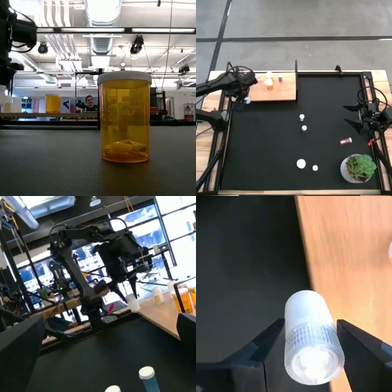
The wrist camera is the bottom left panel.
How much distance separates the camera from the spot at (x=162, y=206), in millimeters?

4192 mm

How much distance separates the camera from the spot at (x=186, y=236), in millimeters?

4164 mm

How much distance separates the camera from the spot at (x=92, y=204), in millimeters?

4225 mm

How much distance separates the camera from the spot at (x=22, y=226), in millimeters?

4247 mm

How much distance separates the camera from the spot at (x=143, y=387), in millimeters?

392 mm

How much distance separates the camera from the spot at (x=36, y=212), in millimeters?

3991 mm

